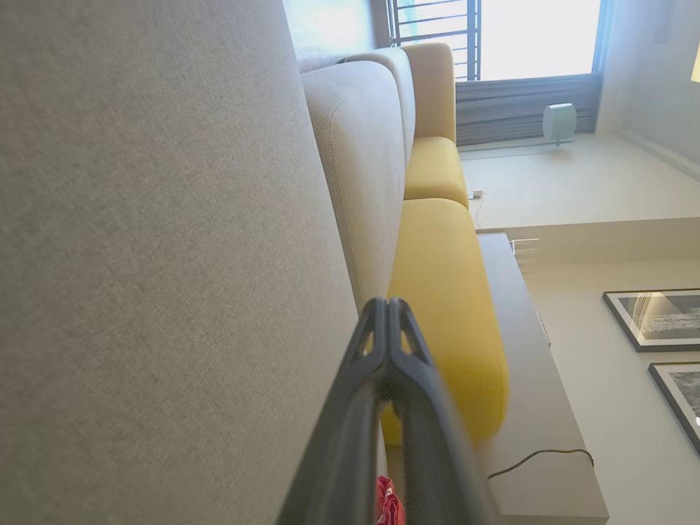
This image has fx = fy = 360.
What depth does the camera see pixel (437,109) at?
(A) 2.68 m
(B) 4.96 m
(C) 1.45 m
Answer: (A) 2.68 m
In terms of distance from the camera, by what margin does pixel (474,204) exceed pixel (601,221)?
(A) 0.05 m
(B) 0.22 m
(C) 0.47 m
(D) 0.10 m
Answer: (C) 0.47 m
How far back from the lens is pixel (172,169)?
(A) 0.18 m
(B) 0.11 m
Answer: (A) 0.18 m
